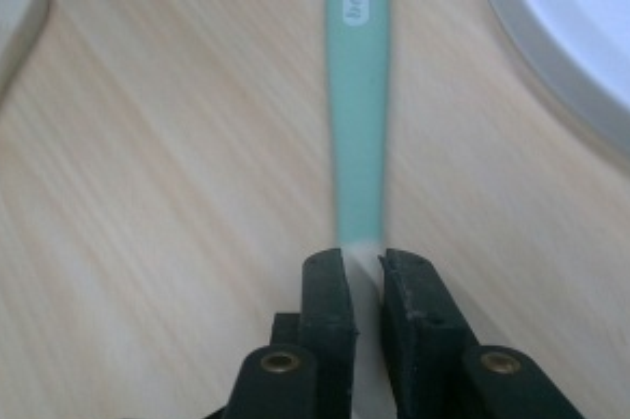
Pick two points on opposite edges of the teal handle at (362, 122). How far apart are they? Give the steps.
Actual span ≈ 1.4 cm
Edges: (331, 122), (385, 122)
Span in pixels = 385 - 331 = 54 px
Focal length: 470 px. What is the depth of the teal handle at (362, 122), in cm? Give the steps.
Depth = focal length * actual span / span in pixels = 470 * 1.4 / 54 = 12.2 cm
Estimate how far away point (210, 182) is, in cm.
12.5
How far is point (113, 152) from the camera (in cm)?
13.0
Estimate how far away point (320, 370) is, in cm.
7.6
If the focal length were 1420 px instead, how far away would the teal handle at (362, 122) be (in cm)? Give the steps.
Depth = focal length * actual span / span in pixels = 1420 * 1.4 / 54 = 36.8 cm
